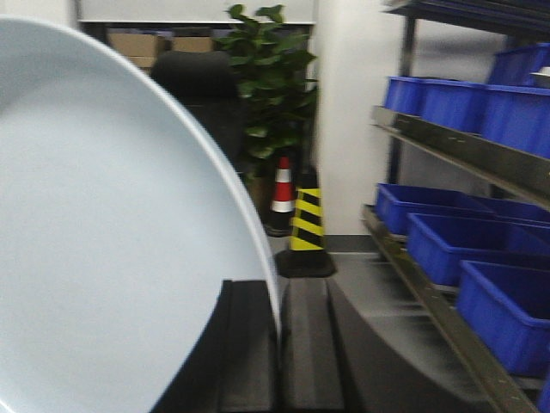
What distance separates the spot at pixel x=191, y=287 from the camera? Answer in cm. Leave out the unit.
14.2
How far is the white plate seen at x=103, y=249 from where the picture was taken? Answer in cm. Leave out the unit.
15.0
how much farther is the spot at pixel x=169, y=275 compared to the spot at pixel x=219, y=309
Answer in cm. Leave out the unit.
5.2
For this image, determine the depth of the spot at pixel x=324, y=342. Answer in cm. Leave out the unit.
8.5
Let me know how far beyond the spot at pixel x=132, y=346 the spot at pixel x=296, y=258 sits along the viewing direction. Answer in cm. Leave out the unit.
220.4
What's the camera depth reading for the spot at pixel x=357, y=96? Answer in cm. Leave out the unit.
240.8
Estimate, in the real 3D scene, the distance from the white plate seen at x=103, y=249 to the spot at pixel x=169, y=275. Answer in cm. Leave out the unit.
2.7
